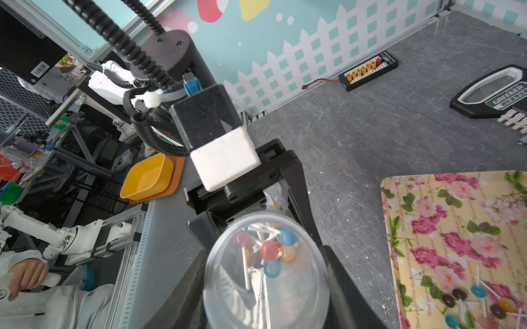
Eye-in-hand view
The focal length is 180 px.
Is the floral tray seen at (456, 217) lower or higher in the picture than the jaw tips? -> Higher.
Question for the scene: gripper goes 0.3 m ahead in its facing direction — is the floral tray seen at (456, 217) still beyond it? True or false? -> False.
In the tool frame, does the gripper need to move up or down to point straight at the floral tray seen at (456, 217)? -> Down.
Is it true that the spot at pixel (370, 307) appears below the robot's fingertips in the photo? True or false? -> True.
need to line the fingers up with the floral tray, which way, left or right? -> Right.
